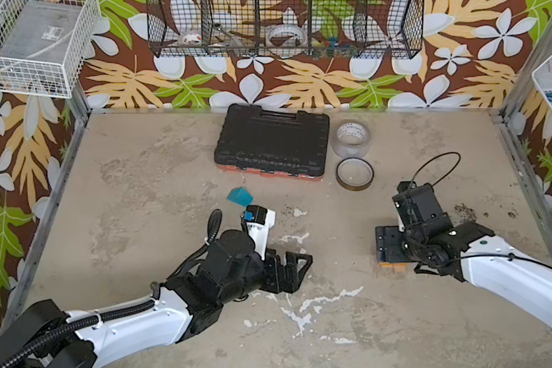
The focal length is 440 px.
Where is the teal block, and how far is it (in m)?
(238, 195), 1.031 m
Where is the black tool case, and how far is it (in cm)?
(289, 145), 108.7 cm
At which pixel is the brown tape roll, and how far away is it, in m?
(353, 173), 1.093 m
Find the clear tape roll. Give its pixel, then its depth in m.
(351, 138), 1.164 m
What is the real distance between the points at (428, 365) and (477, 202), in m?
0.405
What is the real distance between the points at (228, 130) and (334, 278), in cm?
45.0
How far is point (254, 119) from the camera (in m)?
1.145
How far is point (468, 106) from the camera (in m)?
1.268
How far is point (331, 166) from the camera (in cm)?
110.7
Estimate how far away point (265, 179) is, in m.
1.081
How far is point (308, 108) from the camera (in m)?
1.276
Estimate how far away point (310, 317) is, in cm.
88.0
